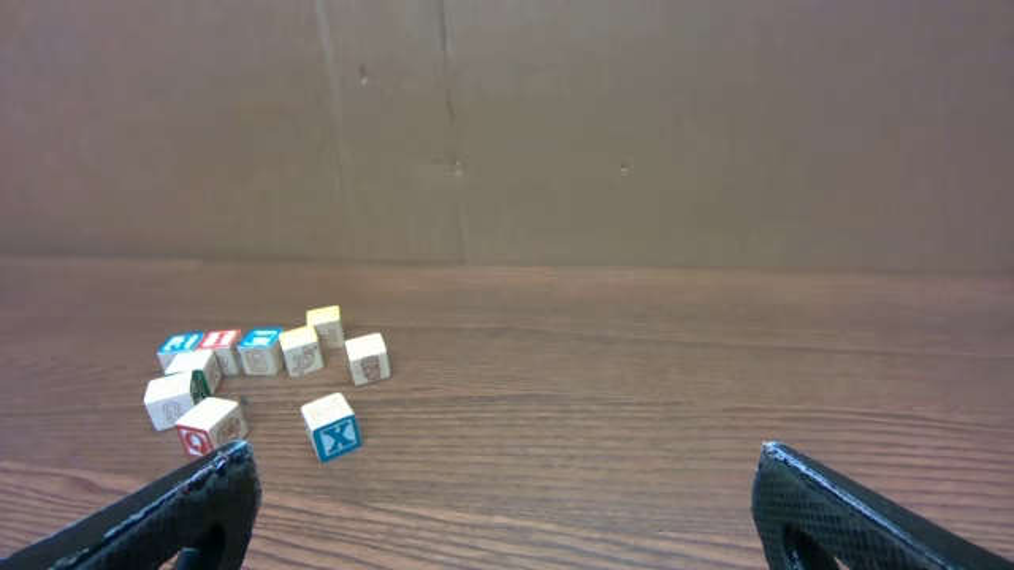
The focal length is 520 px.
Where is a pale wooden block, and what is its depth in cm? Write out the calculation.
Position in the image: (368, 350)
Edges: (363, 337), (373, 380)
Size in pixels = √((373 − 363)² + (380 − 337)²) = 44 px
Physical size ≈ 3.7 cm
Distance = focal length × physical size ÷ size in pixels = 520 × 3.7 ÷ 44 = 43.7 cm
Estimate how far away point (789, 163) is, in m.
0.543
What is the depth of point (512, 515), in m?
0.307
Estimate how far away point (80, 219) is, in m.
0.762
